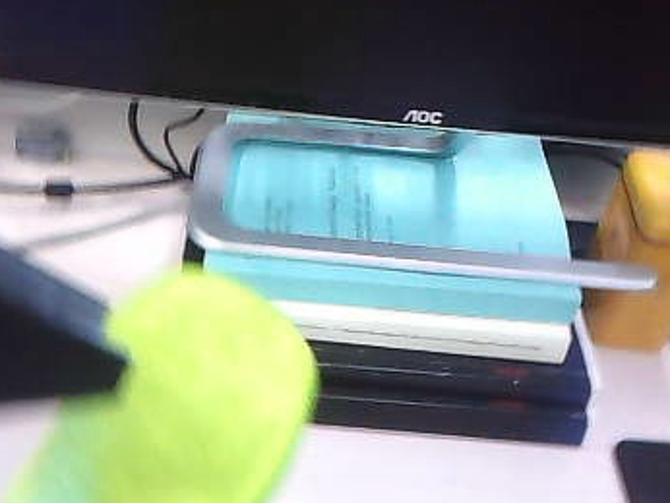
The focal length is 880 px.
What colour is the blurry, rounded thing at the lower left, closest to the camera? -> bright yellow-green
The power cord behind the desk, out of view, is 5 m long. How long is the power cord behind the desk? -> 5 m
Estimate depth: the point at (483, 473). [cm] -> 58.9 centimetres
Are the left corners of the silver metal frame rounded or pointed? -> rounded
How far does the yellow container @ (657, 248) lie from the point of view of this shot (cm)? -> 62.3 centimetres
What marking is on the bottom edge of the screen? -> the letters AOC
